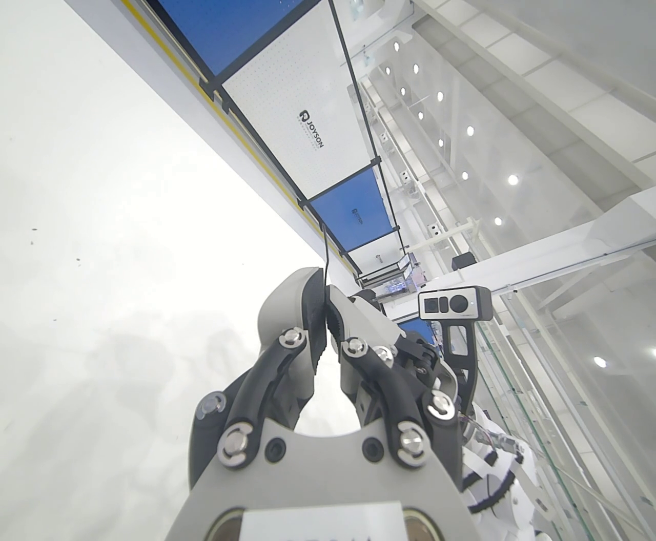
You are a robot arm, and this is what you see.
- What depth would a depth sensor at the camera report for point (336, 367)?
- About 0.55 m from the camera.
- In this picture, how far from the camera is point (96, 533)?
- I'd say 0.13 m.
- Am I right that point (565, 332) is closer to the camera than point (289, 104), or not?
- No.
- what depth is point (96, 298) at
- Around 0.18 m.
- Depth to point (426, 175), please.
- Approximately 5.01 m.
- Depth of point (321, 129) from the viewer?
- I'd say 2.08 m.
